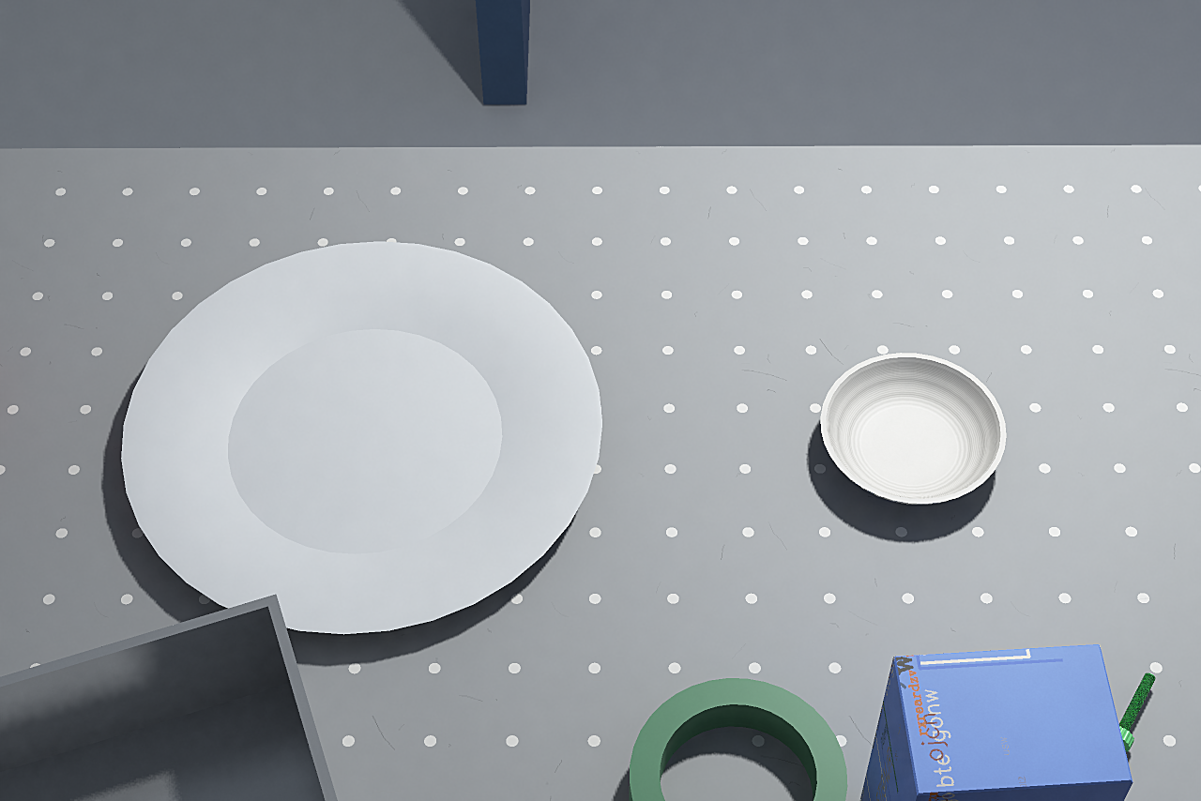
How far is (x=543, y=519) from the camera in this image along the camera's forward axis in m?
1.051

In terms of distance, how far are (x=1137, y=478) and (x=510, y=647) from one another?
35.6cm

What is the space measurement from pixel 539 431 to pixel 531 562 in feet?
0.289

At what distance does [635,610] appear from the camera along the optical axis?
103.5 centimetres

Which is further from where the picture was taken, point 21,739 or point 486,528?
point 486,528

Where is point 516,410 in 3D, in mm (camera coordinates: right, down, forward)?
(-47, 5, 1103)

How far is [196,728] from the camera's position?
99.3cm

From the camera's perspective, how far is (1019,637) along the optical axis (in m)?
1.023

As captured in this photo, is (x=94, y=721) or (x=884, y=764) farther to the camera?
(x=94, y=721)

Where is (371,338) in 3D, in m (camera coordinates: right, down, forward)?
(-0.132, -0.036, 1.137)

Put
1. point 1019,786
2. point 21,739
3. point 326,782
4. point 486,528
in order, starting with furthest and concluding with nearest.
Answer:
point 486,528 → point 21,739 → point 326,782 → point 1019,786

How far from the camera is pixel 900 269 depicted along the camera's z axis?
1.169 m

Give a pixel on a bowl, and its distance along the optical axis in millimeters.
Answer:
[913,428], 1097 millimeters

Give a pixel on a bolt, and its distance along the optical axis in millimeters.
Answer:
[1134, 709], 988 millimeters

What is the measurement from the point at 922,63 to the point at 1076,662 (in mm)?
1669

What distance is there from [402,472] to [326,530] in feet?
0.176

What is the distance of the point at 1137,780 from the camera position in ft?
3.201

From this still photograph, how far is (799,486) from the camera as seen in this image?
1080mm

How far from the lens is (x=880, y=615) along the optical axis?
1.032 metres
